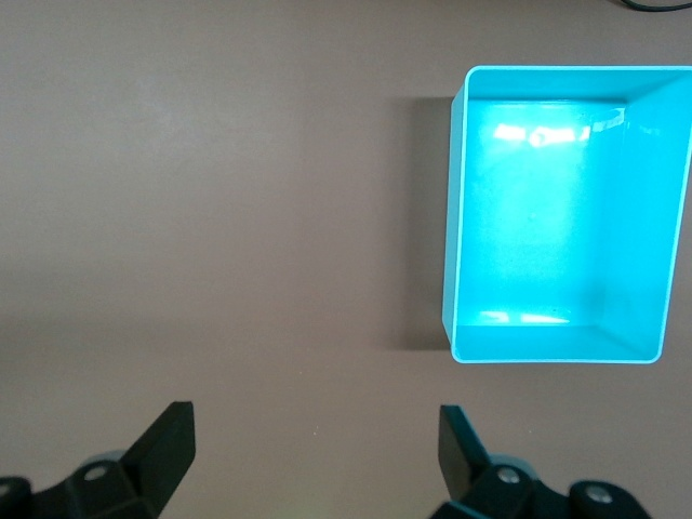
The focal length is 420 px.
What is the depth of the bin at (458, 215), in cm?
45.5
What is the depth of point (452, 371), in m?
0.59
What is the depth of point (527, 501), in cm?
9.5
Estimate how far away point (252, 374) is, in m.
0.59
